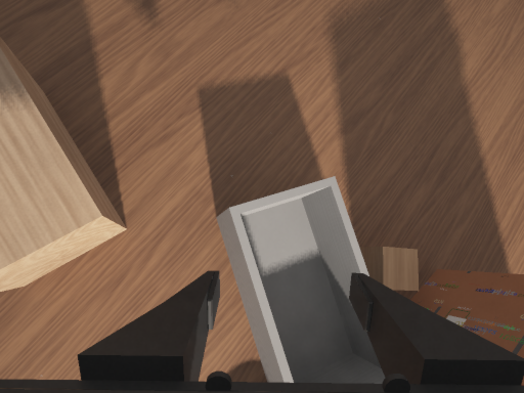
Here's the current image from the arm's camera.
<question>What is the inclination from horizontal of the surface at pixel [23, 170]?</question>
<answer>0 deg</answer>
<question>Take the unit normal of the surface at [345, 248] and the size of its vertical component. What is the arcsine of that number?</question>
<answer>0 deg</answer>
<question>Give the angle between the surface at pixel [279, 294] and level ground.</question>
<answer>0 deg</answer>
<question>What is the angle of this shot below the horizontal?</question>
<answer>71 deg</answer>
